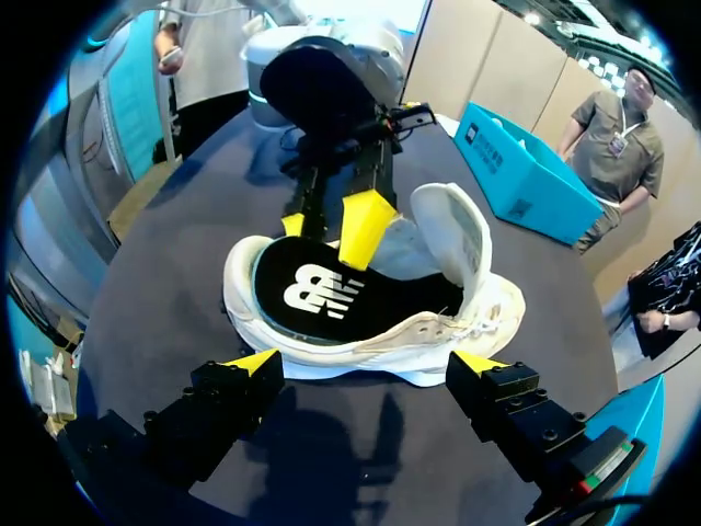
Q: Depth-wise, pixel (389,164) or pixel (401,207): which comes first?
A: pixel (389,164)
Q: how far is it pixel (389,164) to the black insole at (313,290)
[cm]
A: 9.1
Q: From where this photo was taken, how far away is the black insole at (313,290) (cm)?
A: 12.9
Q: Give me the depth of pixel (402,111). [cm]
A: 12.3
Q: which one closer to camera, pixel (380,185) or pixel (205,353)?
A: pixel (380,185)
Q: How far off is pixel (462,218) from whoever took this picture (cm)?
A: 11.5
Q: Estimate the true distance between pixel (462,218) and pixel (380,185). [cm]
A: 4.9
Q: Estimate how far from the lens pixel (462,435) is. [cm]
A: 17.4
